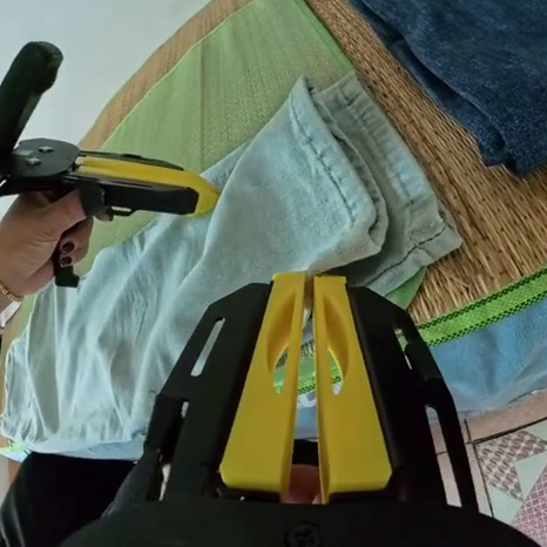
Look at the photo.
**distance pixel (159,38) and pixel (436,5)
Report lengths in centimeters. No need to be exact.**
90 cm

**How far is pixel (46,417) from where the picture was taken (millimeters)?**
506 mm

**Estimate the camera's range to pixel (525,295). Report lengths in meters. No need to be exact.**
0.15 m

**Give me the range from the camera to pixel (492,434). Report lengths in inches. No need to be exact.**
23 in

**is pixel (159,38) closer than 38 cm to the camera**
nope

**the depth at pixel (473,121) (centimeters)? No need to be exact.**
16 cm

